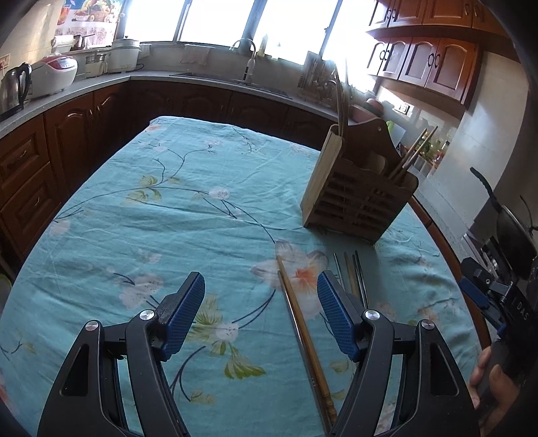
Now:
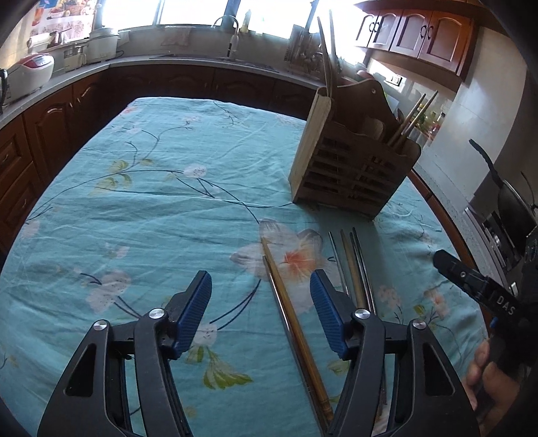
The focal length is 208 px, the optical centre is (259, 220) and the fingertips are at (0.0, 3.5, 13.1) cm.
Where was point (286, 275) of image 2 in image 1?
[296, 287]
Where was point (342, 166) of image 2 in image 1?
[348, 197]
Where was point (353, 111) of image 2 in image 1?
[360, 147]
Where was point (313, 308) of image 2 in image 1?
[319, 315]
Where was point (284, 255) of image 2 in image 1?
[295, 271]
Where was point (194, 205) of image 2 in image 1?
[219, 223]
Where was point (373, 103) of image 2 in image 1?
[378, 140]
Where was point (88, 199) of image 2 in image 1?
[121, 208]
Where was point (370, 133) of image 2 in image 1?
[373, 168]
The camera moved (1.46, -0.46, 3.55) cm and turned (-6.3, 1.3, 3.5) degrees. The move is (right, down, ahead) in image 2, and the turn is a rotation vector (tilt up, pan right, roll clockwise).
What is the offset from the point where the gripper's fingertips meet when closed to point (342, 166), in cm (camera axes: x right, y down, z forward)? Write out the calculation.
Same point in image 1: (348, 197)
Lens distortion: small
With the camera's turn undone = (348, 197) rotated by (6.3, -1.3, -3.5) degrees = (342, 168)
Disparity in y = 168 - 166 = 2 px, too small to triangulate
Depth ≈ 22.4 cm
Right of the camera ≈ 9.8 cm
Down from the camera ≈ -6.3 cm
From the fingertips = (right, down, depth) - fingertips = (9.8, -6.3, 22.4) - (0.0, 3.5, 13.1) = (9.8, -9.8, 9.3) cm
Between the fingers? no
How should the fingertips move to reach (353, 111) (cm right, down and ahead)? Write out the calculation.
Same point in image 1: (360, 147)
Lens distortion: too large to triangulate
Depth ≈ 21.9 cm
Right of the camera ≈ 12.0 cm
Down from the camera ≈ -14.0 cm
From the fingertips = (right, down, depth) - fingertips = (12.0, -14.0, 21.9) - (0.0, 3.5, 13.1) = (12.0, -17.5, 8.8) cm
Between the fingers? no
